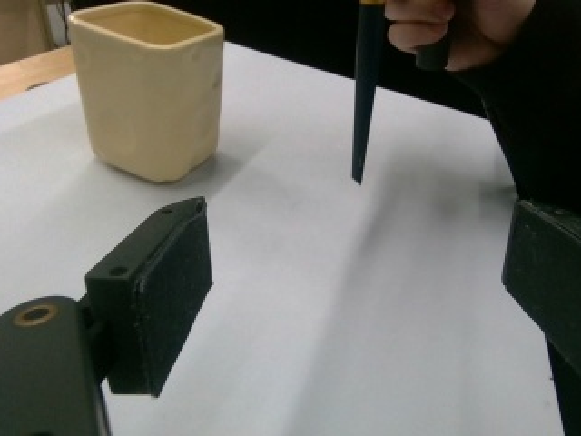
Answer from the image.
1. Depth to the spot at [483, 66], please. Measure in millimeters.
292
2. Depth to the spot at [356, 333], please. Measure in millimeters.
243
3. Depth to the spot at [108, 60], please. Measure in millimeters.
264
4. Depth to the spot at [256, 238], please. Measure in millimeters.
294
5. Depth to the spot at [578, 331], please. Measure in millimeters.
71
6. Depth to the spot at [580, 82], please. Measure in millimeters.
279
